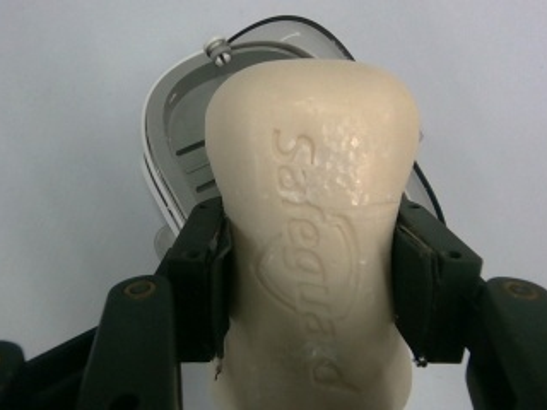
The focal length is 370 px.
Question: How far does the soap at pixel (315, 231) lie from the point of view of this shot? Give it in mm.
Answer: 78 mm

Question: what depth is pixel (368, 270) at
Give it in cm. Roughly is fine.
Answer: 8 cm

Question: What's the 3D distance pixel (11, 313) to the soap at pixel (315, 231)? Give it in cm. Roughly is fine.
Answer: 17 cm

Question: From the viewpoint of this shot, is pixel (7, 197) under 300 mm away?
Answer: yes

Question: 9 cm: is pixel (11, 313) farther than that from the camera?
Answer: yes

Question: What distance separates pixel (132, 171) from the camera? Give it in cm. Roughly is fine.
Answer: 18 cm

